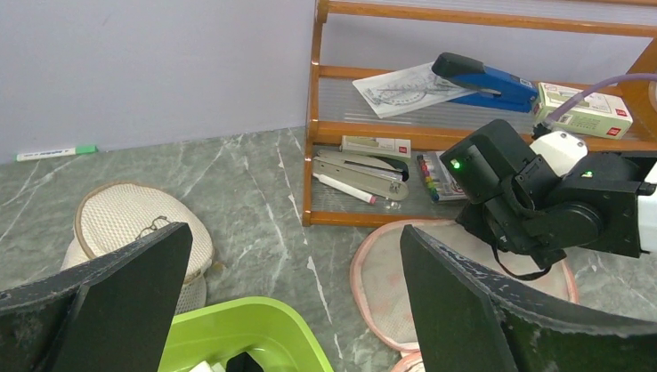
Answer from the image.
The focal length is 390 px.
<question>What's the camera depth reading for the surface at (557, 119) in cm?</question>
<answer>51.9 cm.</answer>
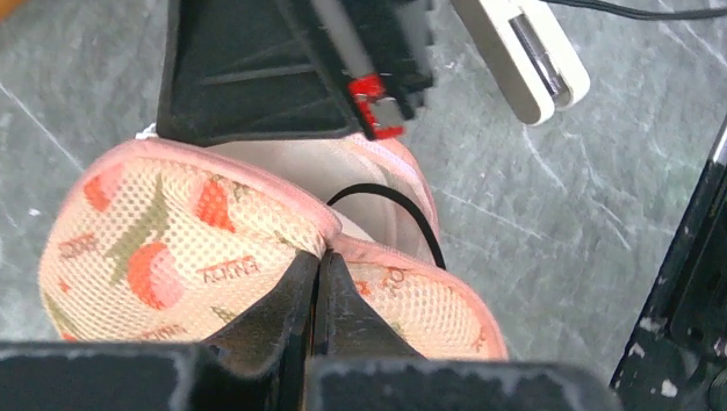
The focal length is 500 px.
<question>What's the camera depth reading for the surface at (67, 289) in cm?</question>
<answer>18.9 cm.</answer>
